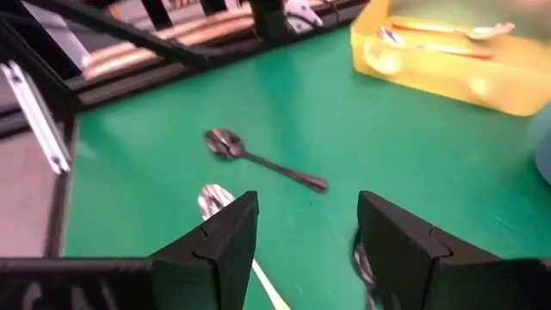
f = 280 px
Measured at the fingertips, my distance to the spoon at (225, 143) is 26.3 cm.
